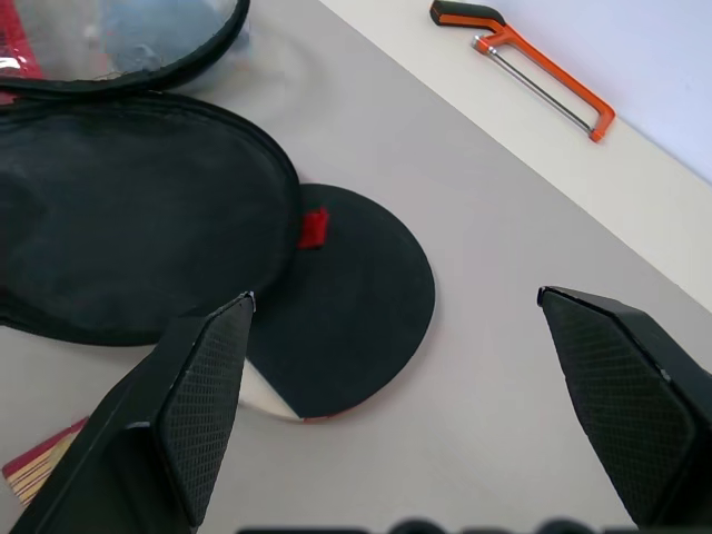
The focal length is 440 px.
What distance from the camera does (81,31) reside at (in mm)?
304

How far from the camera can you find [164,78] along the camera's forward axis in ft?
0.963

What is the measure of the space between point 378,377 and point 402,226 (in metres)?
0.109

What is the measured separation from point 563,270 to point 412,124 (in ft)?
0.559

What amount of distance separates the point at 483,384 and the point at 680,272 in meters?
0.242

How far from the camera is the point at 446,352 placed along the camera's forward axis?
10.58 inches

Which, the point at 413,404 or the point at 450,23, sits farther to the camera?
the point at 450,23

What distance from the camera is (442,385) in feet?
0.843

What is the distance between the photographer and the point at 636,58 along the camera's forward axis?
45.2 cm

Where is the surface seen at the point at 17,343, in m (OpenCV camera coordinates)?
(-0.161, 0.037, 0.212)

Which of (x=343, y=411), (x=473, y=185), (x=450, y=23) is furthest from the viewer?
(x=450, y=23)

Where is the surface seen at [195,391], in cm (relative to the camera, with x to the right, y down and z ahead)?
(-2.5, 2.0, 7.0)

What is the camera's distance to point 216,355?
0.264ft

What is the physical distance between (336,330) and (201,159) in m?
0.142

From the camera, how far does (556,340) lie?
99mm

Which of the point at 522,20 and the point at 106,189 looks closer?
the point at 106,189

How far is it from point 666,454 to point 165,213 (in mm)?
257

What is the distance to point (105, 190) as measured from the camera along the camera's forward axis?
258 mm

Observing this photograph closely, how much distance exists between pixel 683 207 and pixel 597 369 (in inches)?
18.13

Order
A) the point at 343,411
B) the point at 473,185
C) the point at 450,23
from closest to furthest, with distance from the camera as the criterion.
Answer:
the point at 343,411 < the point at 473,185 < the point at 450,23

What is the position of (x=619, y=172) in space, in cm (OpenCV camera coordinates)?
(26.5, -9.2, 43.1)

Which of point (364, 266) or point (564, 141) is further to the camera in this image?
point (564, 141)

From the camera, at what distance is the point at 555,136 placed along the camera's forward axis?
436 millimetres
